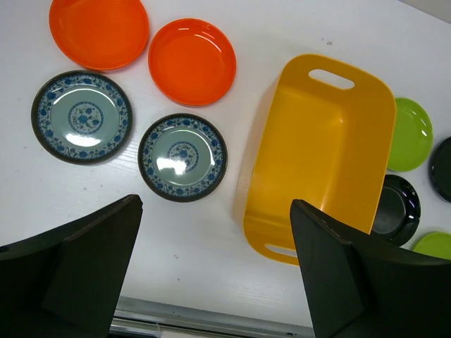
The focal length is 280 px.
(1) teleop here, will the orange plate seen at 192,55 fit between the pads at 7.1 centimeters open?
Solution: no
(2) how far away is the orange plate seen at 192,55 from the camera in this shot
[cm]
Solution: The depth is 48.3 centimeters.
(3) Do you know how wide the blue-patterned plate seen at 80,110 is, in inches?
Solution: 5.8 inches or so.
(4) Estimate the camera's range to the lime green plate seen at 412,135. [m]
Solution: The lime green plate seen at 412,135 sits about 0.574 meters away.
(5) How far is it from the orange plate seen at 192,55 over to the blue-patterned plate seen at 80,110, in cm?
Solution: ~20.8 centimeters
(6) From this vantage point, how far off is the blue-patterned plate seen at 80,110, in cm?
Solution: It's 44.7 centimeters away.
